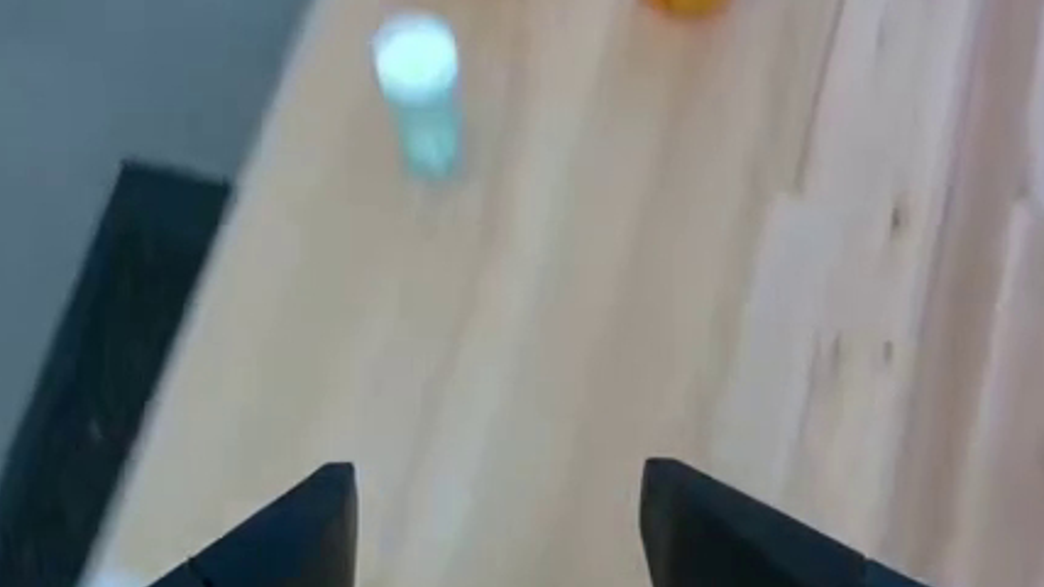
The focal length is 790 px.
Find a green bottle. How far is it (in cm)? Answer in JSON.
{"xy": [419, 89], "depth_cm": 26.4}
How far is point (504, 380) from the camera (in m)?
0.284
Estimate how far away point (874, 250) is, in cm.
43.7
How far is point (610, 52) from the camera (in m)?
0.312
